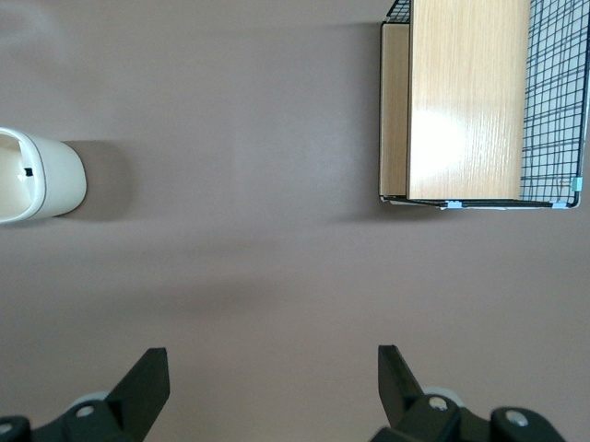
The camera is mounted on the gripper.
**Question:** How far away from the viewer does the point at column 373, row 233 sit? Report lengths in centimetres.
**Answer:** 64.4 centimetres

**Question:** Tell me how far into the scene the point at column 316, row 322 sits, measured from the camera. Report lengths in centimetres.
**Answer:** 65.7 centimetres

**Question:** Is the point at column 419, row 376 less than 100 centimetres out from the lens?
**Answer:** yes

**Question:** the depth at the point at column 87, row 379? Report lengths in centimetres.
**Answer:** 65.0 centimetres

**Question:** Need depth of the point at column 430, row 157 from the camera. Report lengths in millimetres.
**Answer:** 476 millimetres

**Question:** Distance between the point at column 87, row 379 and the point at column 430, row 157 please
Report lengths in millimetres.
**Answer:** 706 millimetres

